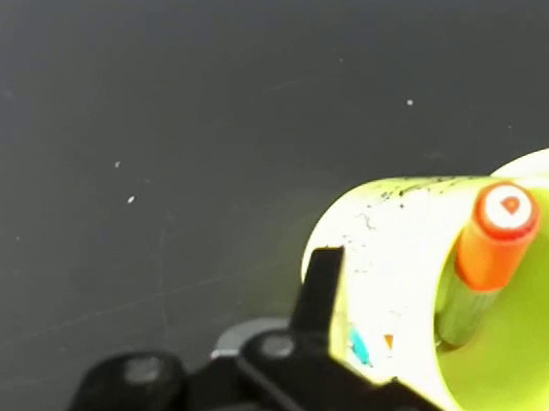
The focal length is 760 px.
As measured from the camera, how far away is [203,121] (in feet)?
0.949

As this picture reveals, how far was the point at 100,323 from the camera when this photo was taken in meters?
0.279

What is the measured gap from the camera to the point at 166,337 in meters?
0.287

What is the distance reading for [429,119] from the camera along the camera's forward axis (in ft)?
1.060

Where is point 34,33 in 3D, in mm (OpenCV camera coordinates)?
(-78, -57, 269)

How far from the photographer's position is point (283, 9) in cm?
29.9

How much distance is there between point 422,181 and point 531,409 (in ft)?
0.291

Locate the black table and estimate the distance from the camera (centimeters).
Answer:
[162, 41], 28.3 centimeters

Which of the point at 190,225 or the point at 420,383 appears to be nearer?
the point at 420,383

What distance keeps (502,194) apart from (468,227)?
0.016 meters

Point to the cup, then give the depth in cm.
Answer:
(535,356), 26.8 cm

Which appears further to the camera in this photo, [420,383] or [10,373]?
[10,373]

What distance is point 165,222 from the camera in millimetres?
286

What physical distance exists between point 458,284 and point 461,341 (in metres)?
0.060

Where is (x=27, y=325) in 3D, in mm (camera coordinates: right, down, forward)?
(-80, 40, 271)

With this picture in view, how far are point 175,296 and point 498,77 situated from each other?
172 millimetres

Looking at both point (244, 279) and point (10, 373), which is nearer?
point (10, 373)

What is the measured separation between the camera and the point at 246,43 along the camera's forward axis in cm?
29.4

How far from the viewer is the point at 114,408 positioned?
106 mm
